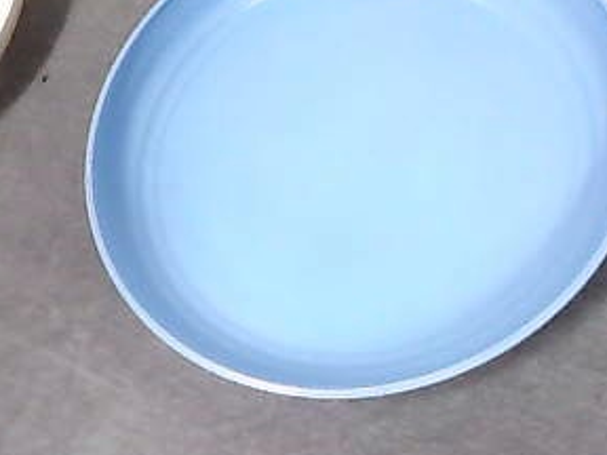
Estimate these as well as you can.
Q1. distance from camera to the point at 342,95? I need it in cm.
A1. I'd say 37.6 centimetres.

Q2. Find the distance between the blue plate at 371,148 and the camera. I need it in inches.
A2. I'd estimate 14.4 inches.

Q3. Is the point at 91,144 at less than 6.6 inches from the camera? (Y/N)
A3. N

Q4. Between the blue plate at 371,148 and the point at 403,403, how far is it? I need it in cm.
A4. Roughly 9.8 centimetres.

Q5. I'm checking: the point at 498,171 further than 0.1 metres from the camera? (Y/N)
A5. Y

